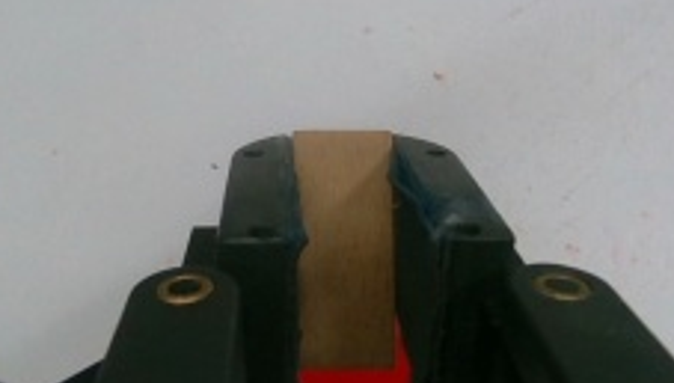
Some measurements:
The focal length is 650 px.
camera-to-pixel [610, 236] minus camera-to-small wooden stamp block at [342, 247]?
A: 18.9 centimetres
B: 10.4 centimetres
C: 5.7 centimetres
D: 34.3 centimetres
B: 10.4 centimetres

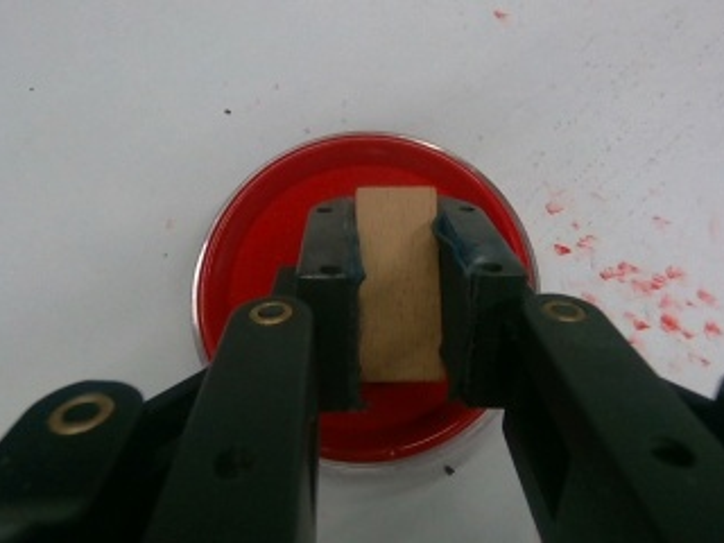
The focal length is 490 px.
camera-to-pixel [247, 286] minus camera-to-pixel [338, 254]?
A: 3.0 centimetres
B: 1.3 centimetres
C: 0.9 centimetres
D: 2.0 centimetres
A: 3.0 centimetres

